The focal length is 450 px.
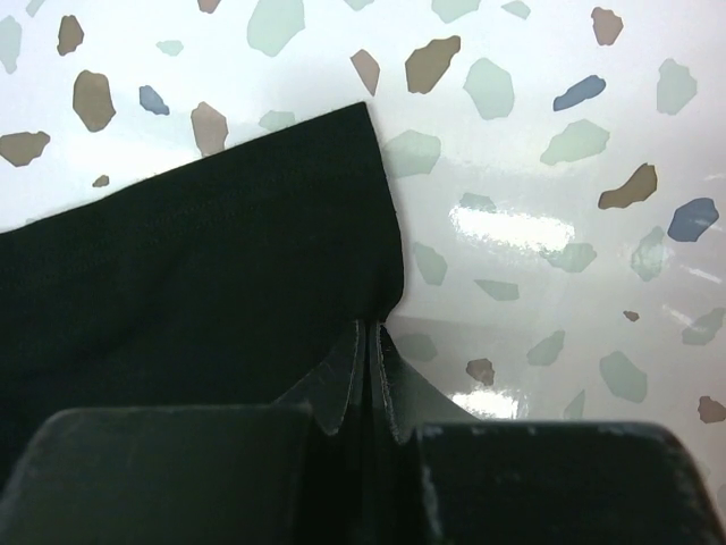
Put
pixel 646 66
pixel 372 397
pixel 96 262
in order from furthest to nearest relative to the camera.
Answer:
pixel 96 262 > pixel 646 66 > pixel 372 397

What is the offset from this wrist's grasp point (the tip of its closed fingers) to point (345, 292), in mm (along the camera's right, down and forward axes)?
(-8, -14, 1)

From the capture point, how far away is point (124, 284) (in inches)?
6.02

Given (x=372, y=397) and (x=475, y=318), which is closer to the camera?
(x=372, y=397)

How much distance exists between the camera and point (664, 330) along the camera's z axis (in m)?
0.15

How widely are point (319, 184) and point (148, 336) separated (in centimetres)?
8.1

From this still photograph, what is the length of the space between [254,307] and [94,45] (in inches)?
3.91

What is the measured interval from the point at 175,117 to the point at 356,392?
0.11 metres

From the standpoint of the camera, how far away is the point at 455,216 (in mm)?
145

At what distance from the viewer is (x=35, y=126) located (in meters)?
0.15

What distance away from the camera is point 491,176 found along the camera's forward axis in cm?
14.2

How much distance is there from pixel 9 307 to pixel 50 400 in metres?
0.04

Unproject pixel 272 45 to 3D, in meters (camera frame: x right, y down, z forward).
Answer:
(-0.031, -0.073, 0.139)

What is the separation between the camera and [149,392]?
0.16 meters

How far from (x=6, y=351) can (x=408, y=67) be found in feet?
0.56

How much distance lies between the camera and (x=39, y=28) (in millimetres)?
144

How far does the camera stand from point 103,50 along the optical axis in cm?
14.3

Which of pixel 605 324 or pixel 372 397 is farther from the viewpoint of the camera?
pixel 605 324

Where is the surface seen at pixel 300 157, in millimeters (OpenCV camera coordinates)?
(-23, -39, 144)

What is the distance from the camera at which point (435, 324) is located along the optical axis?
0.498ft

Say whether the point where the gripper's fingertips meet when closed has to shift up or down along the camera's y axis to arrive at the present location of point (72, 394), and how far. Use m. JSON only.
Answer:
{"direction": "down", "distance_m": 0.025}

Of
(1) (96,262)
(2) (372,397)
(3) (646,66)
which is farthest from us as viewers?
(1) (96,262)

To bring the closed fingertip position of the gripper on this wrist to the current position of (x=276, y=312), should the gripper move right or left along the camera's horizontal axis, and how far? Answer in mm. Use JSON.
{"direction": "left", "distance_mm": 31}

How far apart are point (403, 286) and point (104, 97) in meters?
0.12

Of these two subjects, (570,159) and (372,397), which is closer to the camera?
(372,397)

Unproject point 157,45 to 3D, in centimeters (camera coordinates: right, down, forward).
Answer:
(-6.9, -7.5, 14.2)

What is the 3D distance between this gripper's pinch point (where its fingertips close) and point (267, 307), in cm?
3.6
